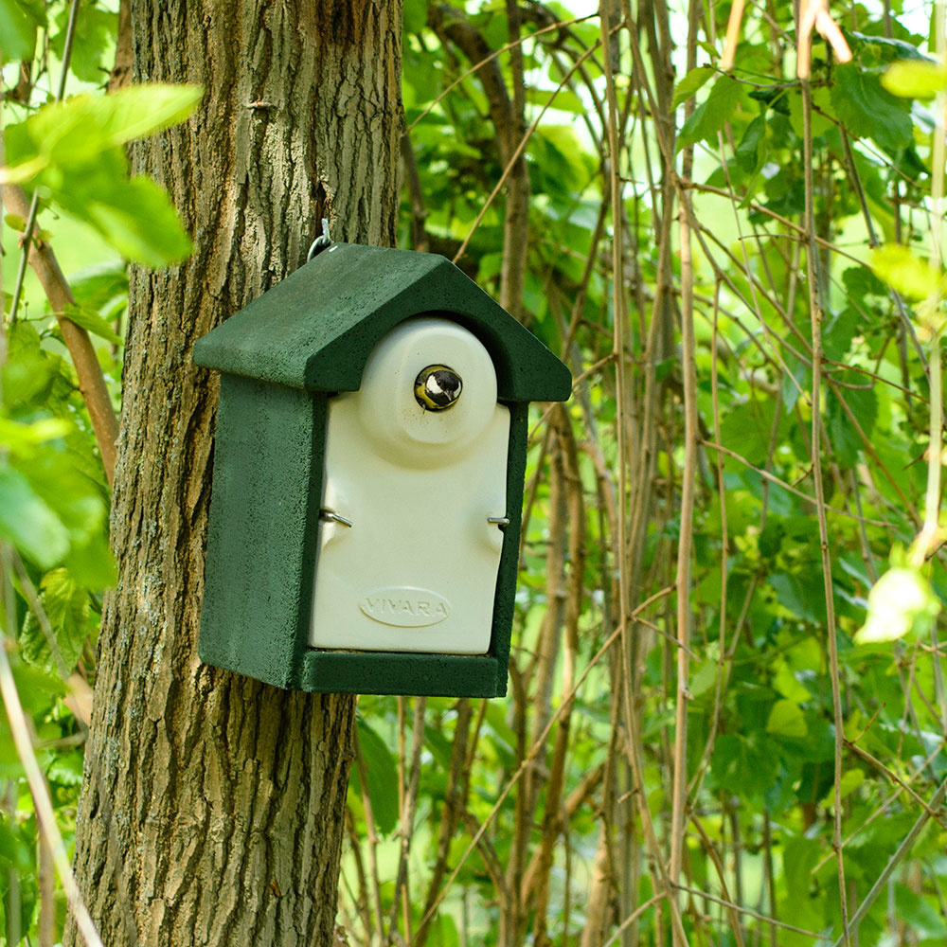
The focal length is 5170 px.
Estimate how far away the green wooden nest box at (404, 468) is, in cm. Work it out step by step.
Endpoints: (384, 248), (384, 696)
True size ~ 29.7 cm
Apparent size = 696 - 248 = 448 px
Distance from the camera = focal length * true size / apparent size = 5170 * 29.7 / 448 = 342.7 cm
